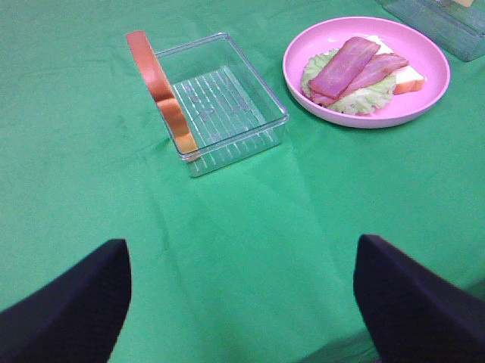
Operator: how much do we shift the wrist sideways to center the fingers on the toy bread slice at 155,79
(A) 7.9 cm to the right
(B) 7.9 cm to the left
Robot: B
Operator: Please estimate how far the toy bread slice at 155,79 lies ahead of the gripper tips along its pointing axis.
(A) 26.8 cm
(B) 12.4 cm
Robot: A
